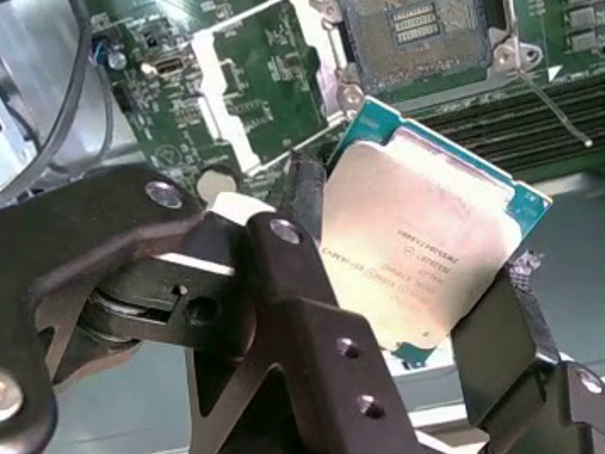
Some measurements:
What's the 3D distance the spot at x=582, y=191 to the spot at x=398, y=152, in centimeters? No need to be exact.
Estimated: 21 cm.
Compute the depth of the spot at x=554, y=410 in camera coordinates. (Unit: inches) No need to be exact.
Somewhere near 4 in.
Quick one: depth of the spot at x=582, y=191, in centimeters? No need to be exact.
Depth: 32 cm.
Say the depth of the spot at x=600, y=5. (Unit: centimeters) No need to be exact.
Close to 29 cm.
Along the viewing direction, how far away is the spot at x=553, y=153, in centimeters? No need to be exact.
32 cm.
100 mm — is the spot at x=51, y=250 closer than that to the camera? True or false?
True.
